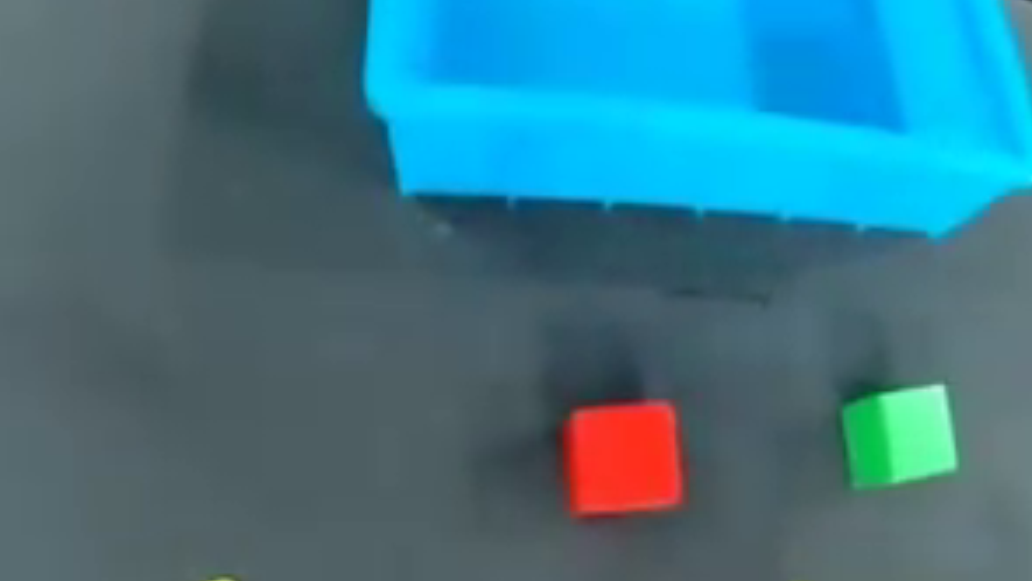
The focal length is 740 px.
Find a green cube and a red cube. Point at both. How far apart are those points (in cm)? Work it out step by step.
Green cube: pixel (904, 428), depth: about 22.1 cm
Red cube: pixel (624, 449), depth: about 21.2 cm
Offset in the image plane: about 9.9 cm
Depth offset = 22.1 - 21.2 = 0.9 cm
Straight-line distance = sqrt(offset in the image plane^2 + depth offset^2) = sqrt(9.9^2 + 0.9^2) = 9.9 cm
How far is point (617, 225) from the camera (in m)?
0.26
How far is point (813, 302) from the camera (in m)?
0.26
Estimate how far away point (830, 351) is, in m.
0.26
